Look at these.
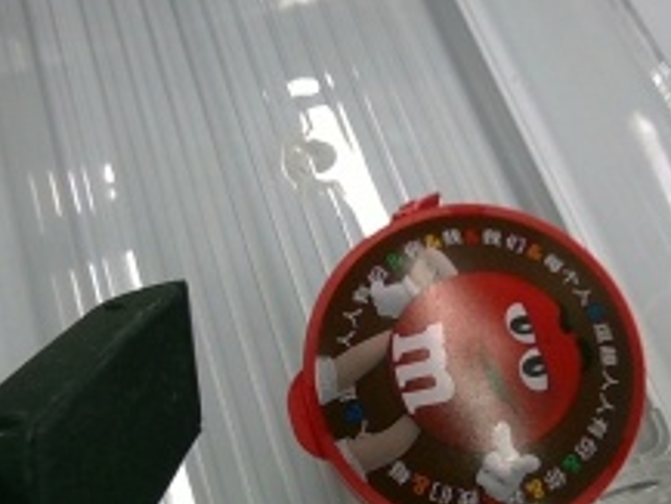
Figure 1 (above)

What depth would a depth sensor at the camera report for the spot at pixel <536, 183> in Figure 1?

0.221 metres

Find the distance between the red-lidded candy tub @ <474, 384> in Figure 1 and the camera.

0.118 metres

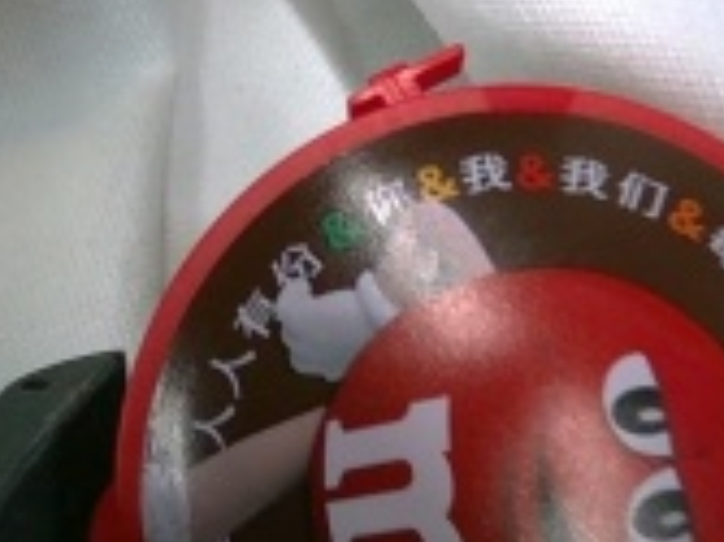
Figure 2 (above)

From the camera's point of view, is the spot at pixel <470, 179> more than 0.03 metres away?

yes

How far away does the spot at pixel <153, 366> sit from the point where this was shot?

0.063 metres

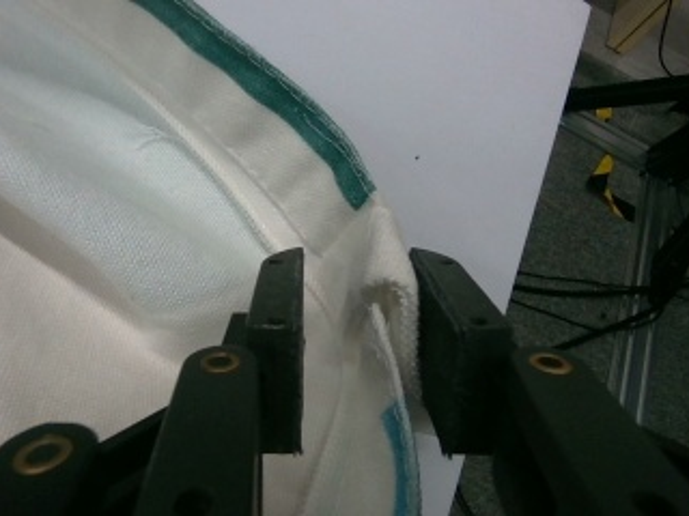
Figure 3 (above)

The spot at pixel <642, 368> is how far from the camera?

0.960 metres

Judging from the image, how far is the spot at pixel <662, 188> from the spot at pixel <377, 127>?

1.192 metres

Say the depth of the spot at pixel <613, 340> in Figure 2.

0.062 metres

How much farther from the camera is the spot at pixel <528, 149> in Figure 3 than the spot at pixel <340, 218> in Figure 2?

0.149 metres

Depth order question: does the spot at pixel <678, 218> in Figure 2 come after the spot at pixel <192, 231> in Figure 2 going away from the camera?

no

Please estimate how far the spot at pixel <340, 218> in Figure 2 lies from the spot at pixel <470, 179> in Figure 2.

0.009 metres

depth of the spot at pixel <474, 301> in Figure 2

0.062 metres

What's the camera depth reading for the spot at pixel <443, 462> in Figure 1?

0.115 metres

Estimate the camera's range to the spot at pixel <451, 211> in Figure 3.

0.188 metres

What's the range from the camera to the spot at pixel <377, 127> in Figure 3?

0.193 metres

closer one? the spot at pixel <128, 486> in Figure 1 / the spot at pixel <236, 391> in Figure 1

the spot at pixel <128, 486> in Figure 1

